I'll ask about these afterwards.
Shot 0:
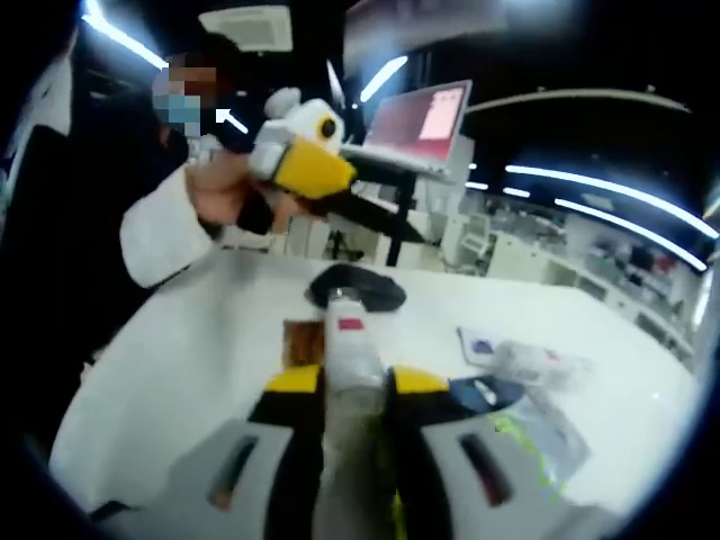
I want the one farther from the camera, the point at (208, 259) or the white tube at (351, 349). the point at (208, 259)
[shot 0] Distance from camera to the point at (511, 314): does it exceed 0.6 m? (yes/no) no
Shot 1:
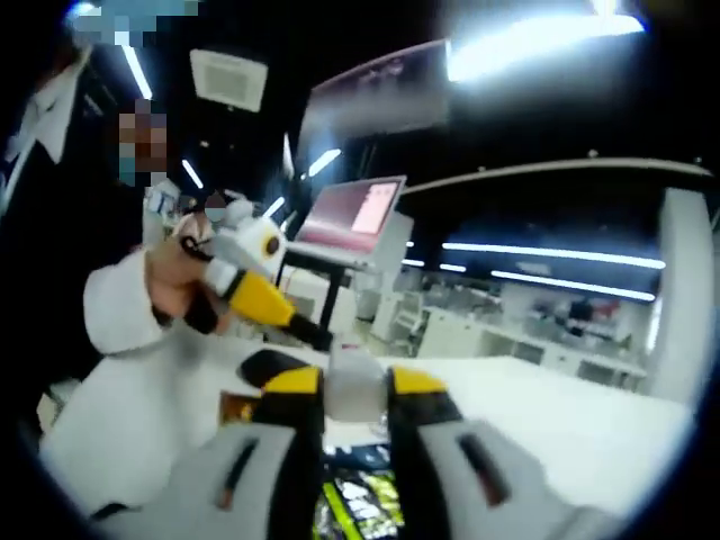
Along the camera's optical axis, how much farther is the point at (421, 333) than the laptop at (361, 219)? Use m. 2.602 m
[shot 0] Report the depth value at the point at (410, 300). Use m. 0.279 m
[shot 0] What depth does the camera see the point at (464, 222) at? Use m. 3.297 m
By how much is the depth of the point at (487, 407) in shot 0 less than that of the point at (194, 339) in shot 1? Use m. 0.144 m
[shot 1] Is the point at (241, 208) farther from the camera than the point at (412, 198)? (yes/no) no
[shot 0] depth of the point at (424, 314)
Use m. 0.253 m
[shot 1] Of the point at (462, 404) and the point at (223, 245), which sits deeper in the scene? the point at (462, 404)
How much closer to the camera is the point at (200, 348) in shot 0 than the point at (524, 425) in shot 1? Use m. 0.099 m
